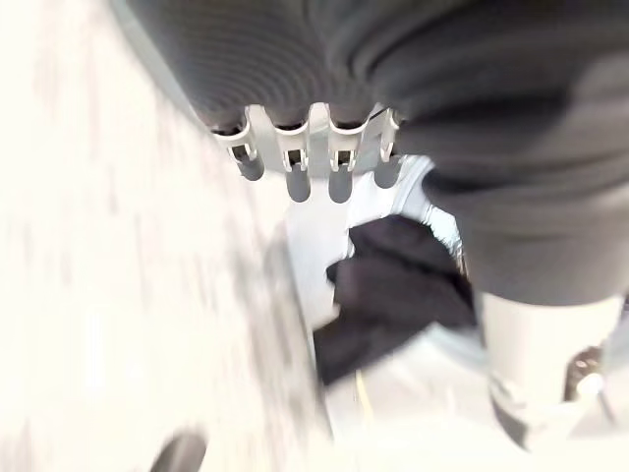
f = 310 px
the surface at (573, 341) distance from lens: 68 mm.
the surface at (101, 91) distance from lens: 563 mm.
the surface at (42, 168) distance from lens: 460 mm.
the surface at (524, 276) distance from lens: 67 mm.
